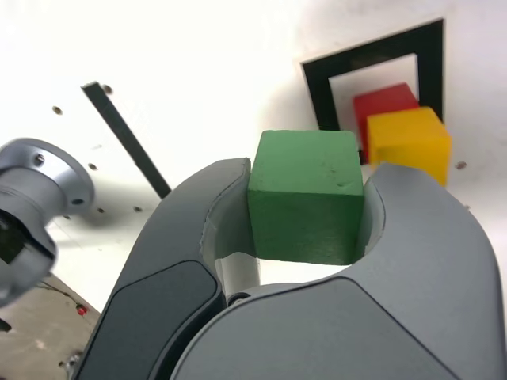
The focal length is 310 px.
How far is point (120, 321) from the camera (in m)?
0.065
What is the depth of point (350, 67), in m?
0.232
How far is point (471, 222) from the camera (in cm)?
7.2
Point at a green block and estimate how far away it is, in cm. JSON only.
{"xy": [305, 199], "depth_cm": 10.2}
